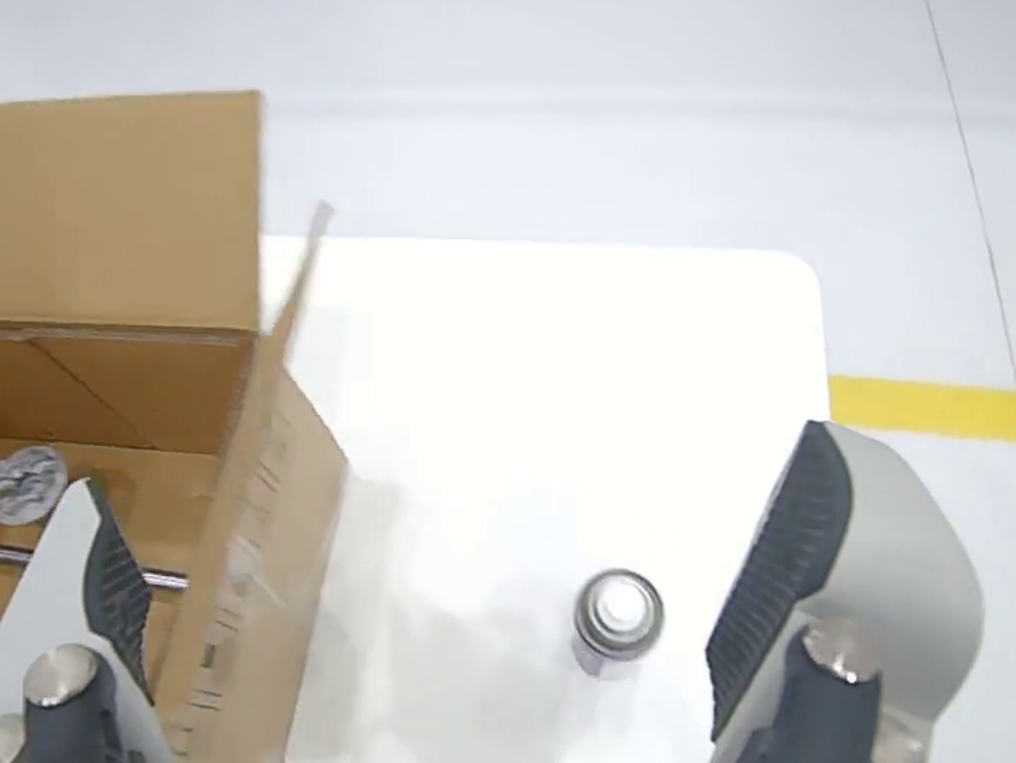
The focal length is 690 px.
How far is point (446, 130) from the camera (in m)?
1.511
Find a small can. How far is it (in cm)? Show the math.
Position in the image: (620, 620)
Opposite edges: (573, 623), (662, 623)
Apparent size = 662 - 573 = 89 px
Actual size ≈ 4.2 cm
Depth = focal length * actual size / apparent size = 690 * 4.2 / 89 = 32.6 cm
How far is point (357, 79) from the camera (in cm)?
163.3
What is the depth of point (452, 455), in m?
0.478
